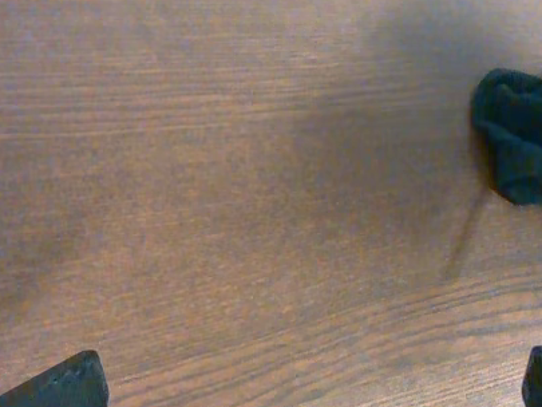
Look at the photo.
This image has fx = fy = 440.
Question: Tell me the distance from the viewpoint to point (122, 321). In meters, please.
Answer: 0.228 m

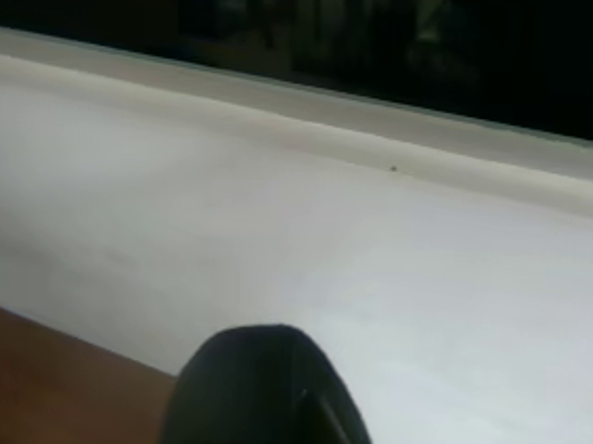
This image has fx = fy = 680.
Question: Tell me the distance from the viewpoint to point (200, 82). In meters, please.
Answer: 0.569 m

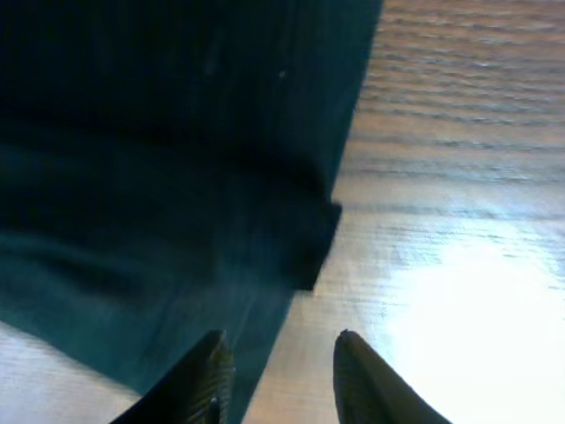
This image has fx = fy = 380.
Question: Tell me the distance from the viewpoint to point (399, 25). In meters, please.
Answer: 0.094 m

